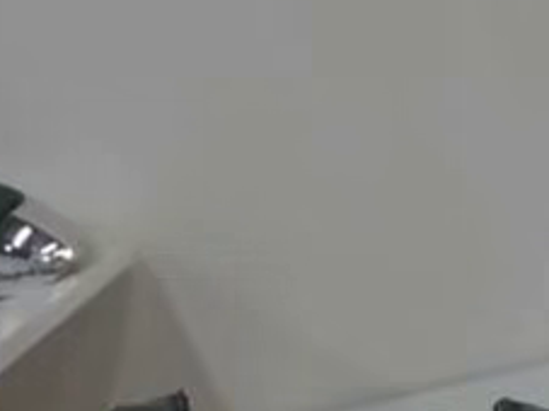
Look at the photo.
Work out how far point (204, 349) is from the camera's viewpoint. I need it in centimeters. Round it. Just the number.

75

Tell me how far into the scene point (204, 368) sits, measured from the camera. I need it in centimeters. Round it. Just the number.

76

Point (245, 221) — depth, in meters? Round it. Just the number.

0.72

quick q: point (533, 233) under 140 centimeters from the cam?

yes

